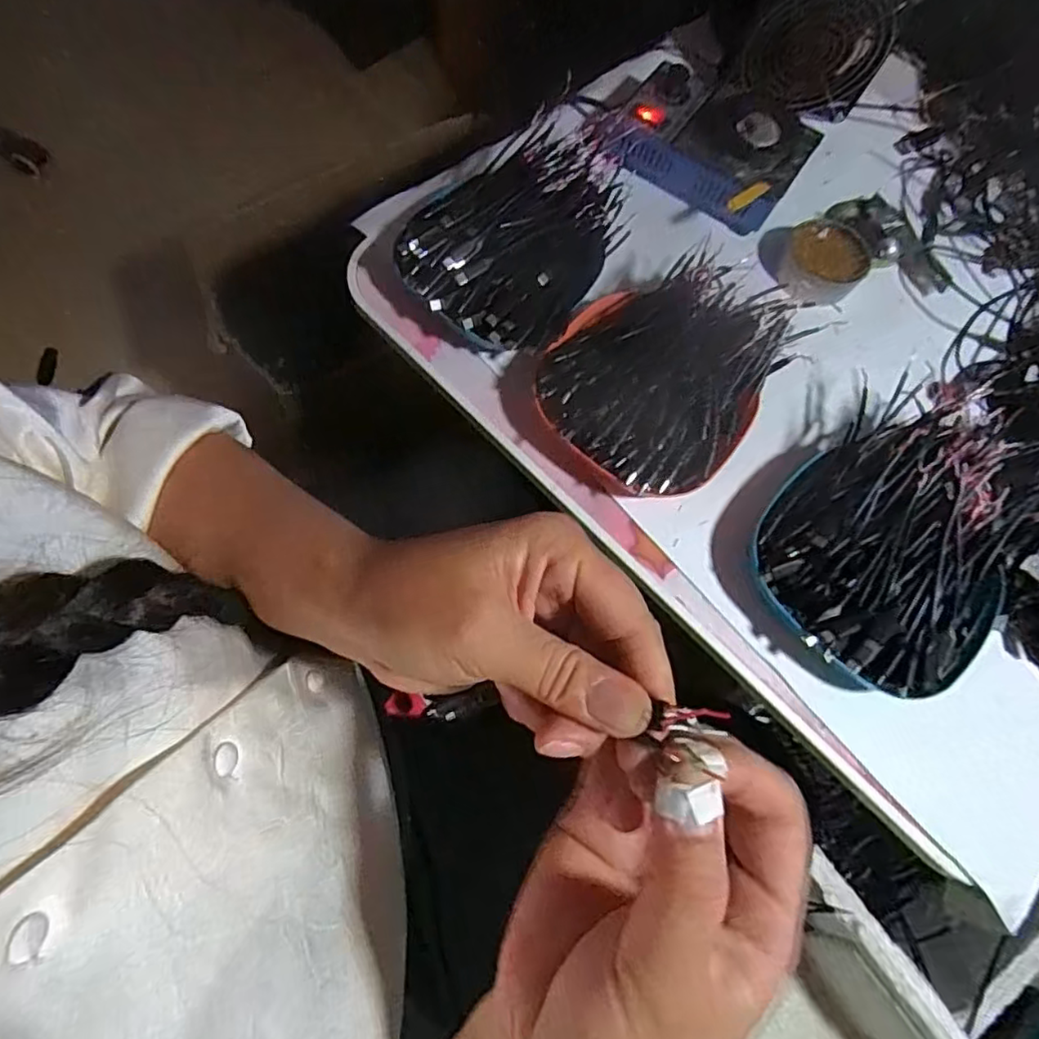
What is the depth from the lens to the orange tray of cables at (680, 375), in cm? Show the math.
Edges: (781, 291), (613, 484)
Actual size parallel to the image plane ≈ 17.6 cm
Size in pixels = √((781 − 613)² + (484 − 291)²) = 256 px
Focal length ≈ 620 px
Depth = focal length × actual size ÷ size in pixels = 620 × 17.6 ÷ 256 = 42.6 cm
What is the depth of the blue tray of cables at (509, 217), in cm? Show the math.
Edges: (437, 317), (625, 130)
Actual size parallel to the image plane ≈ 19.8 cm
Size in pixels = √((625 − 437)² + (317 − 130)²) = 265 px
Depth = focal length × actual size ÷ size in pixels = 620 × 19.8 ÷ 265 = 46.3 cm
